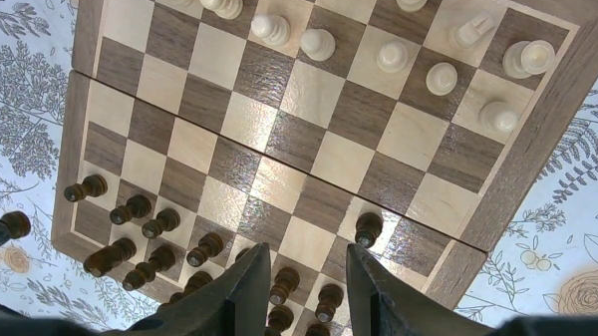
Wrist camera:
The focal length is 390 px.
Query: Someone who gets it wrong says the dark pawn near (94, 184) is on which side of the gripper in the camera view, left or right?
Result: Right
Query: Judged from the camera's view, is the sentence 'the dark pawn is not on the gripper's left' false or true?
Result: False
